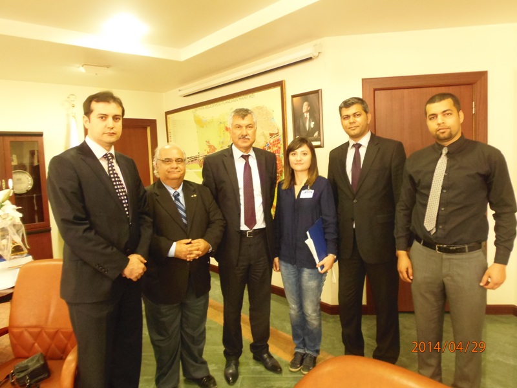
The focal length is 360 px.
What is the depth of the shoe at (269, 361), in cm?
251.0
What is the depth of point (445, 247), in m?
2.007
